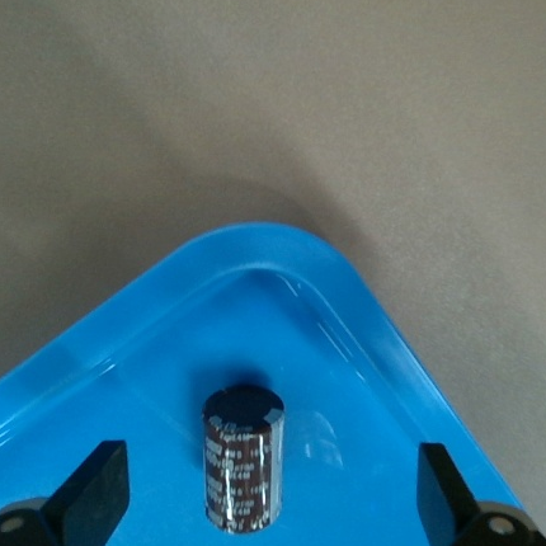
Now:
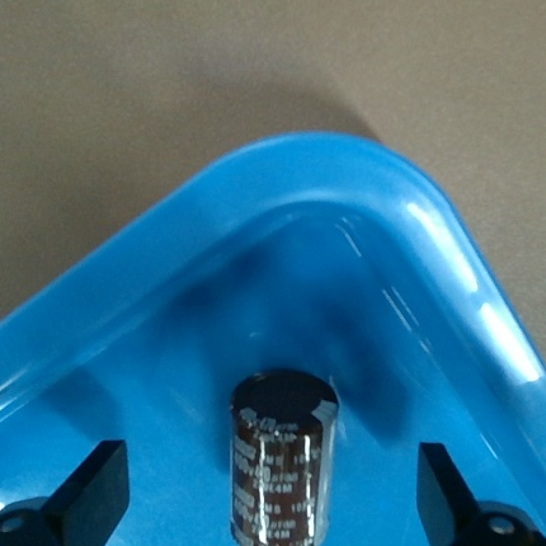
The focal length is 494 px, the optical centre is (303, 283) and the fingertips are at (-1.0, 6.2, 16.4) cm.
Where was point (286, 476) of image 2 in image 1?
[246, 466]
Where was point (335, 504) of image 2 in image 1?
[288, 489]
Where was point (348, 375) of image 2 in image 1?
[293, 389]
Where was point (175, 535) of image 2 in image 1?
[161, 521]
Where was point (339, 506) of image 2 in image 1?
[291, 490]
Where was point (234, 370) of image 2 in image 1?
[205, 387]
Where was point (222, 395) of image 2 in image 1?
[196, 407]
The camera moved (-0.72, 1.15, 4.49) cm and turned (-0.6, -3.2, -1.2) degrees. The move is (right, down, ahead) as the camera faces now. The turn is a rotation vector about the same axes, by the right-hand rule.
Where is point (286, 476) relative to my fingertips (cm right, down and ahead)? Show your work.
Same point in image 1: (246, 466)
Lens distortion: small
Without the rotation = (246, 466) rotated by (0.6, 3.2, 1.2) degrees = (270, 458)
Disparity in y = 458 − 476 = -18 px
Pixels from centre = 458 − 283 = 175 px
Depth = (focal length × move down − pixels from centre × move ahead) / disparity = (494 × 1.15 − 175 × 4.49) / (-18) = (568.1 − 785.75) / (-18) = -217.65 / (-18) = 12.1 cm
Right of the camera = (x − centre x) × depth / focal length = (286 − 303) × 12.1 / 494 = -0.4 cm
Down from the camera = (y − centre y) × depth / focal length = (476 − 283) × 12.1 / 494 = 4.7 cm
Offset = (right, down, depth) − fingertips = (-0.4, 4.7, 12.1) − (-1.0, 6.2, 16.4) = (0.6, -1.5, -4.3) cm
Would closing now pinch that exact spot? no
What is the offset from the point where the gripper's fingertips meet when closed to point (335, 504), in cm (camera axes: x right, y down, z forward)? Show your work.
Same point in image 1: (288, 489)
Lens distortion: small
Without the rotation = (288, 489) rotated by (0.6, 3.2, 1.2) degrees = (311, 483)
Disparity in x = 311 − 335 = -24 px
Pixels from centre = 311 − 303 = 8 px
Depth = (focal length × move right − pixels from centre × move ahead) / disparity = (494 × (-0.72) − 8 × 4.49) / (-24) = (-355.68 − 35.92) / (-24) = -391.6 / (-24) = 16.3 cm
Right of the camera = (x − centre x) × depth / focal length = (335 − 303) × 16.3 / 494 = 1.1 cm
Down from the camera = (y − centre y) × depth / focal length = (504 − 283) × 16.3 / 494 = 7.3 cm
Offset = (right, down, depth) − fingertips = (1.1, 7.3, 16.3) − (-1.0, 6.2, 16.4) = (2.1, 1.1, -0.1) cm
Would closing now pinch that exact spot? maybe
